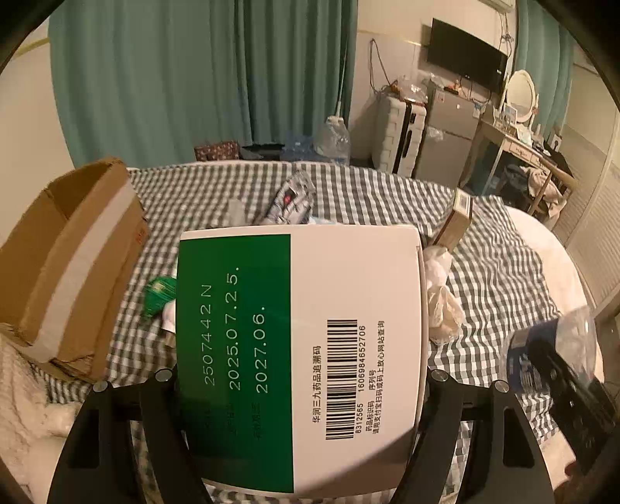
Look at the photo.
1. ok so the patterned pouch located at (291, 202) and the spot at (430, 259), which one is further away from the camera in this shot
patterned pouch located at (291, 202)
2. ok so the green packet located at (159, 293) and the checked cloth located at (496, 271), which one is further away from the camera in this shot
checked cloth
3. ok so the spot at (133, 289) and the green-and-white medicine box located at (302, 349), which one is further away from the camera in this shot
spot at (133, 289)
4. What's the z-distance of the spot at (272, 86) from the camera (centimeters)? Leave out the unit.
159
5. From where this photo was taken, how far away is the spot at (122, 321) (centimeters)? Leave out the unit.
23
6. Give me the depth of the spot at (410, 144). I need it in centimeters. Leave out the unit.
140
